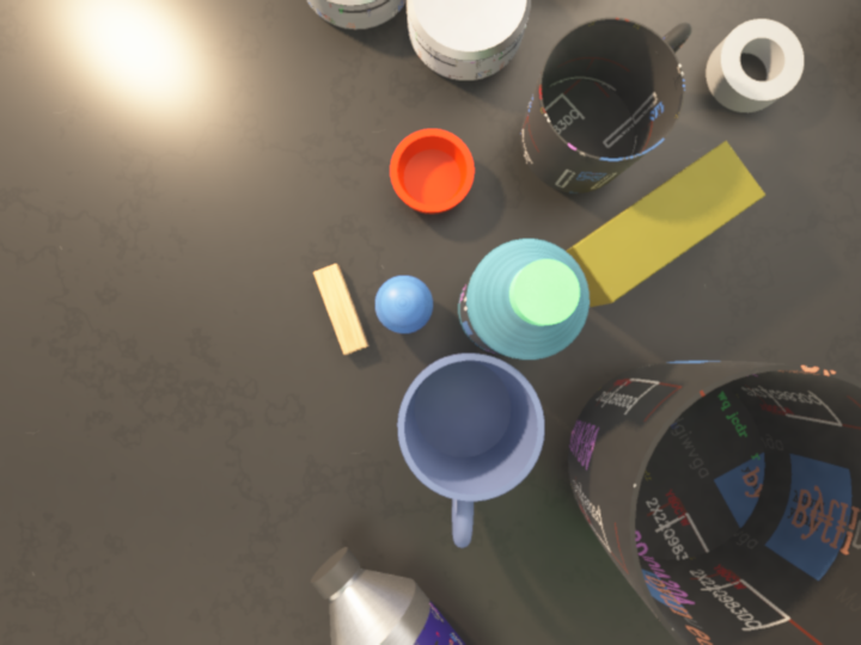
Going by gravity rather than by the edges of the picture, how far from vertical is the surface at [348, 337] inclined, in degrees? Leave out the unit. 90
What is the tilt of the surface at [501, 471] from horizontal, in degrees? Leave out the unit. 88
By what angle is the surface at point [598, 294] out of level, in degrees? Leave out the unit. 89
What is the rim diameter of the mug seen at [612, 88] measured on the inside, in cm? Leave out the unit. 8.4
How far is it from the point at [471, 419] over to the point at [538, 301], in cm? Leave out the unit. 15.0
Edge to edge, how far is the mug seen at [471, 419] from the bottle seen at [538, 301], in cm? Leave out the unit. 0.3
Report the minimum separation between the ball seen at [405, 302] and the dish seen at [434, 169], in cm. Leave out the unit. 4.7
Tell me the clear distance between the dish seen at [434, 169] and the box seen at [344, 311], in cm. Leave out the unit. 6.5
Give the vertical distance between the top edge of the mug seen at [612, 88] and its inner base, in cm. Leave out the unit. 6.6
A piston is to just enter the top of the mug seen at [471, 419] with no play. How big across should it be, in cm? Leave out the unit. 7.5
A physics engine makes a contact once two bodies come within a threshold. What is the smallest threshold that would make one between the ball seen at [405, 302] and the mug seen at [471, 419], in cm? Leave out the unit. 2.5
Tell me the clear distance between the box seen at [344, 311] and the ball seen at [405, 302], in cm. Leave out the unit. 1.7
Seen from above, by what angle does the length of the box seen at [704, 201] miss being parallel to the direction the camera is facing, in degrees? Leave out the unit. 57
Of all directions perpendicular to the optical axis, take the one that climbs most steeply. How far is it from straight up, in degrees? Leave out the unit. 88
